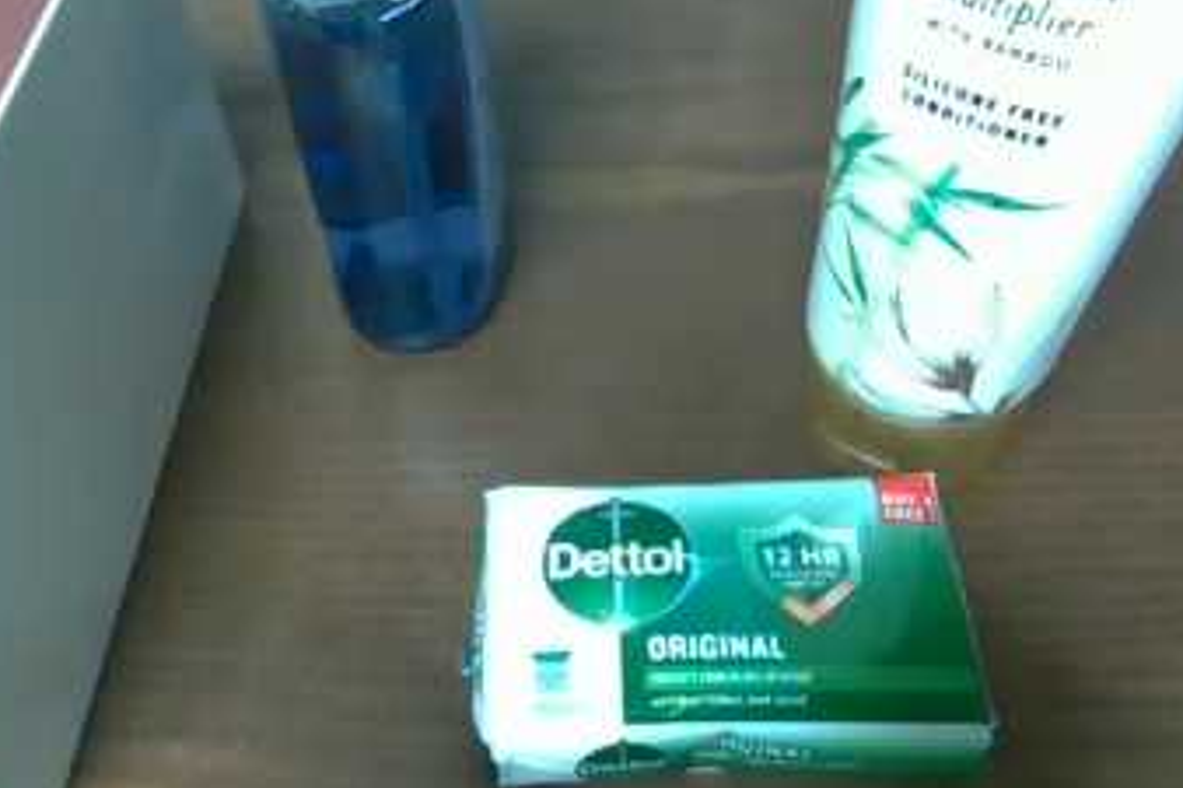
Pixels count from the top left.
The estimated width of the soap at (729, 639) is 5.2 cm.
The span of the soap at (729, 639) along its longest direction is 8.5 cm.
The vector from the tube at (1027, 152) to the soap at (729, 639) has a length of 8.8 cm.
The image puts the tube at (1027, 152) at a depth of 16.8 cm.
